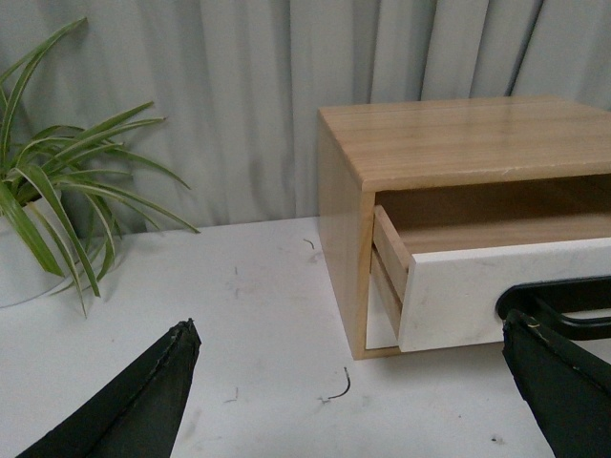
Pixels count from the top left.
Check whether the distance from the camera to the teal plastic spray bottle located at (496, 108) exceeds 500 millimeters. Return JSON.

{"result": null}

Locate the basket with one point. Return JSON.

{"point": null}

Need to know if point (356, 149) is further from the camera than the drawer located at (458, 291). Return JSON.

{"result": true}

